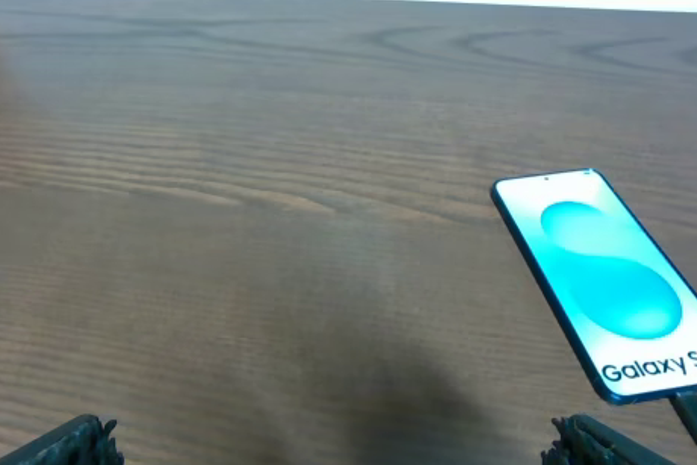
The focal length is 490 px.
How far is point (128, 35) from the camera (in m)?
0.490
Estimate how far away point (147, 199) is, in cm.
32.8
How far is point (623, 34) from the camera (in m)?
0.477
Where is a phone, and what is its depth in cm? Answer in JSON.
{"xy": [653, 347], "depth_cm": 23.8}
